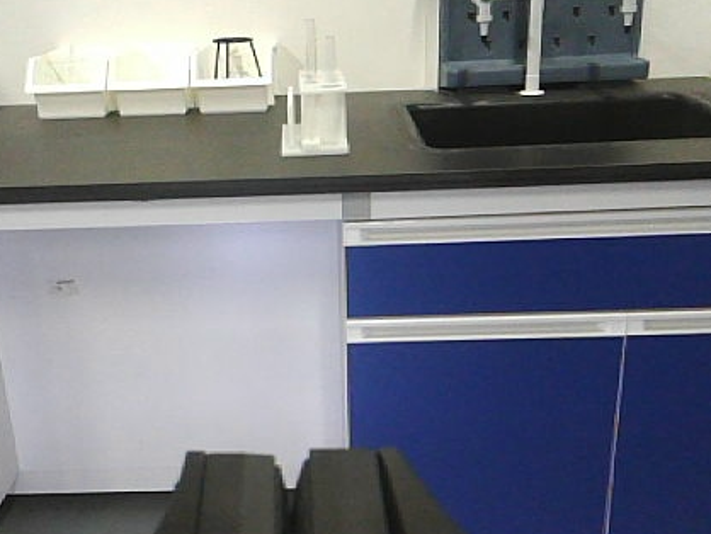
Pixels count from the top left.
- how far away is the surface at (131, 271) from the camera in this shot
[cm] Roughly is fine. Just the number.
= 152
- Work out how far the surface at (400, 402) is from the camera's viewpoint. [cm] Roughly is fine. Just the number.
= 123
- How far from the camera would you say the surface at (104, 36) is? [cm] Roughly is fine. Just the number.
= 177
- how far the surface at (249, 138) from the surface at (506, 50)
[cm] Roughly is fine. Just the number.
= 68
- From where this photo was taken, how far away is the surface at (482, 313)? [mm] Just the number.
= 1203
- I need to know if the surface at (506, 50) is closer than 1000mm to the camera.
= No.
